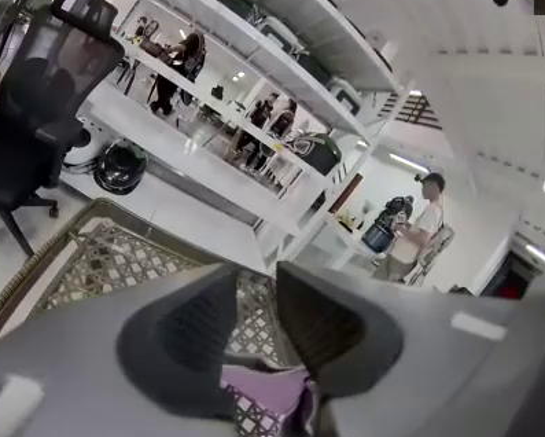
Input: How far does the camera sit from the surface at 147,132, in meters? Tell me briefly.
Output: The distance from the camera to the surface at 147,132 is 1.03 m.
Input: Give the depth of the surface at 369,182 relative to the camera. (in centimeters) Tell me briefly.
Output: The distance between the lens and the surface at 369,182 is 533 cm.
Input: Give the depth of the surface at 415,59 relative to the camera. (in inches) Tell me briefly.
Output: The surface at 415,59 appears at a camera distance of 62 in.
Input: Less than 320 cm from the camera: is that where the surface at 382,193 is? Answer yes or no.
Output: No.
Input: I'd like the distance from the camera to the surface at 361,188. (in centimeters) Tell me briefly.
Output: The surface at 361,188 appears at a camera distance of 544 cm.
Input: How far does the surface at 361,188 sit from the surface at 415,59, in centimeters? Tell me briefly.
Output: The surface at 361,188 lies at a distance from the surface at 415,59 of about 404 cm.
